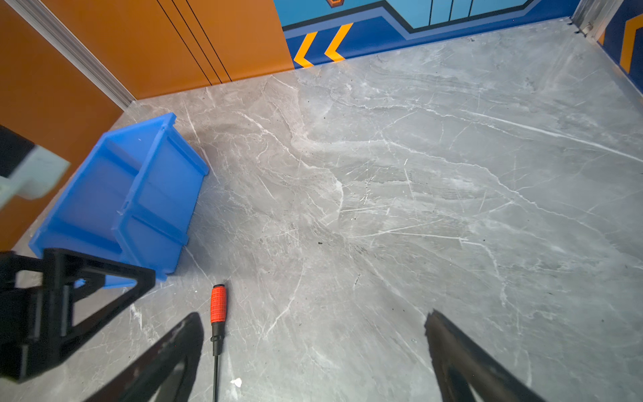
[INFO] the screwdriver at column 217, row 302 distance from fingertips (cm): 24.3
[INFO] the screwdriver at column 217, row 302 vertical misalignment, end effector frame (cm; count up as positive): -15.7
